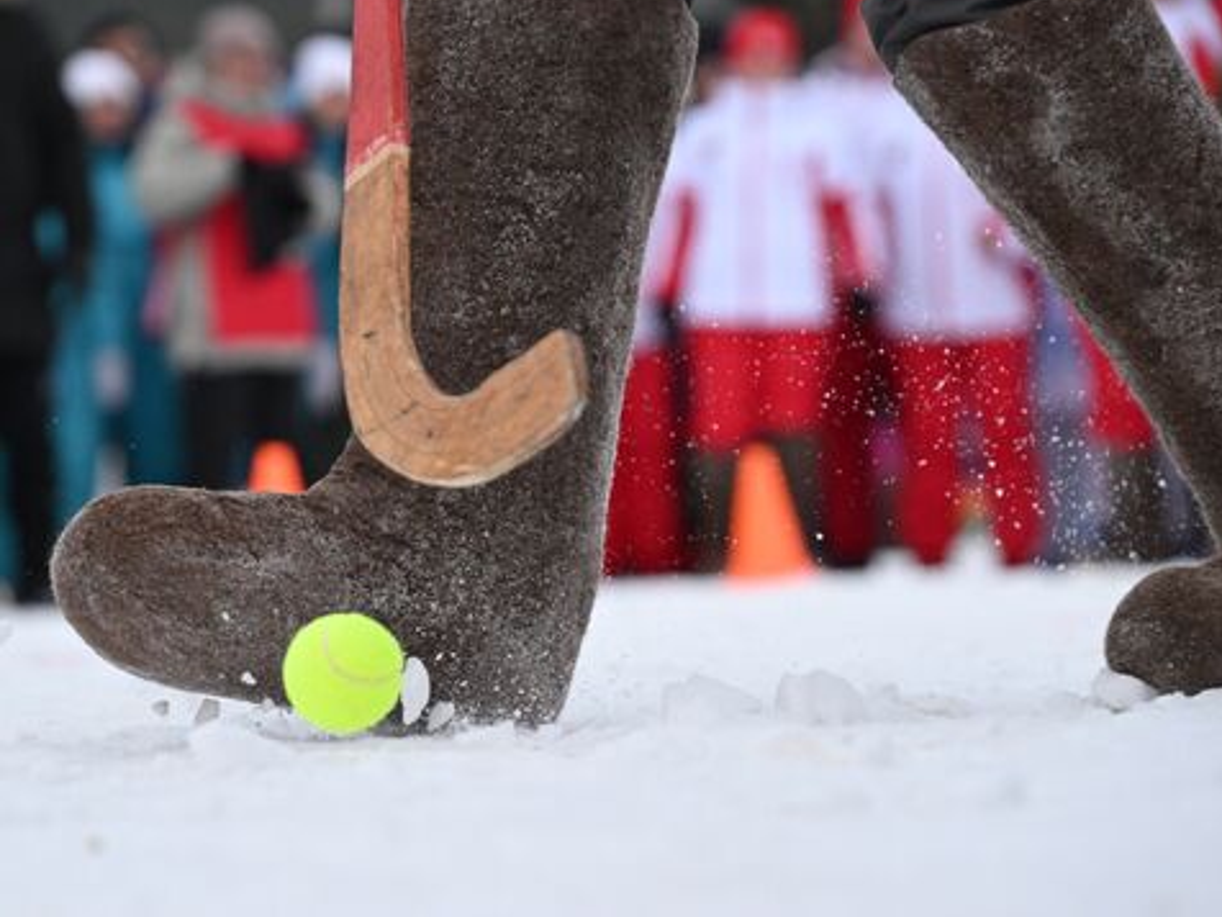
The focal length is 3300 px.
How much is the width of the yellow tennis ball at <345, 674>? About 7 cm
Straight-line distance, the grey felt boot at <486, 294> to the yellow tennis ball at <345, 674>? About 23 cm
